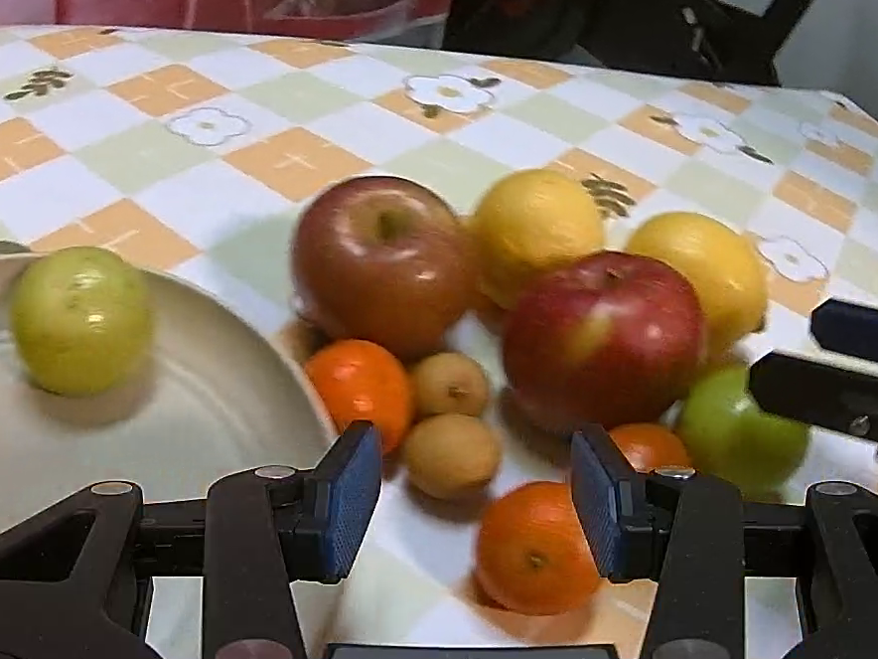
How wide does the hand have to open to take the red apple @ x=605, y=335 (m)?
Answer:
0.066m
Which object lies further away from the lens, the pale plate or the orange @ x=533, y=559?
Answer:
The pale plate
